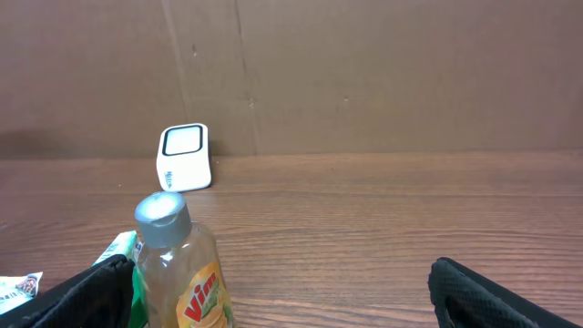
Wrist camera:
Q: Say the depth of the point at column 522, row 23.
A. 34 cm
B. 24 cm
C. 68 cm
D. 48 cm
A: D.
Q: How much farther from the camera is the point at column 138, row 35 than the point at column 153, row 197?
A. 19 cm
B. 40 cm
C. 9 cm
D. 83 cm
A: B.
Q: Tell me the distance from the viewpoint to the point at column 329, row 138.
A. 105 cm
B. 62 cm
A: B.
